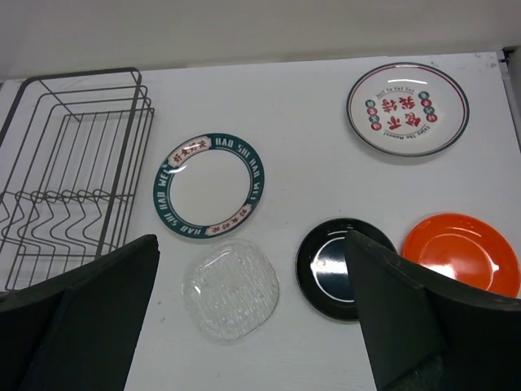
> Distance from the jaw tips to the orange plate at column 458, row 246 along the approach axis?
around 6.3 inches
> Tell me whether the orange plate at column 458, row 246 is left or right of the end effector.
right
